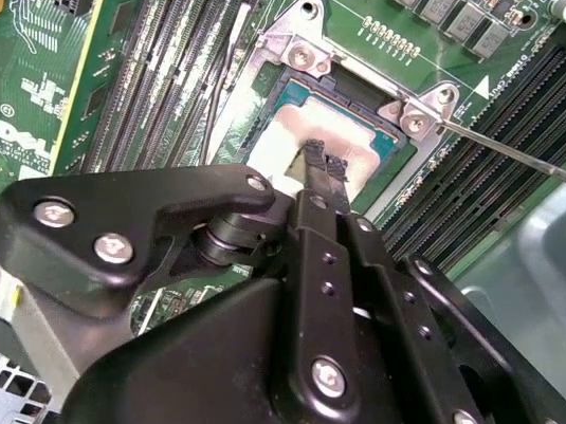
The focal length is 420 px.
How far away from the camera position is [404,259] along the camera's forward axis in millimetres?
119

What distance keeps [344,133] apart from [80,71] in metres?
0.09

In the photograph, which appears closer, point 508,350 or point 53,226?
point 53,226

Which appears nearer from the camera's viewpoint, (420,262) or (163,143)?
(420,262)

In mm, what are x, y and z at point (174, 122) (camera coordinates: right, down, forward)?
(-40, -33, 155)

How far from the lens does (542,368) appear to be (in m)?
0.14

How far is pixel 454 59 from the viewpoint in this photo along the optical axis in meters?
0.14

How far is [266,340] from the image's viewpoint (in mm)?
72

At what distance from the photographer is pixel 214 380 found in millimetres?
61

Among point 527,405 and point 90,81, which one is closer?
point 527,405

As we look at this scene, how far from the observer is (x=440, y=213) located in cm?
17.2

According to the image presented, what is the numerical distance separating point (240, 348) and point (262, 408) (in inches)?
0.42

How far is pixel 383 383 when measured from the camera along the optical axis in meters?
0.08

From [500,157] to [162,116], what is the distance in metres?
0.13

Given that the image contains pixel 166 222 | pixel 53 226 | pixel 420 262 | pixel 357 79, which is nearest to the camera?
pixel 53 226

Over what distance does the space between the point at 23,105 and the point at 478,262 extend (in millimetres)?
198

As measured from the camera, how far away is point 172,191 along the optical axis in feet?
0.30

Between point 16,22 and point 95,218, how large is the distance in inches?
4.33

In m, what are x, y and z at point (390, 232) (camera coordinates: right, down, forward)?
(0.046, 0.009, 0.179)

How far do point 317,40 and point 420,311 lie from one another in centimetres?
9.1

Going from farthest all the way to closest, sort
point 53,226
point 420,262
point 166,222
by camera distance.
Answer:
point 420,262
point 166,222
point 53,226

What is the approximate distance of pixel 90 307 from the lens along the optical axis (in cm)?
6.7

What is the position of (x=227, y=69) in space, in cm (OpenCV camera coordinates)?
(-1.9, -4.9, 14.4)
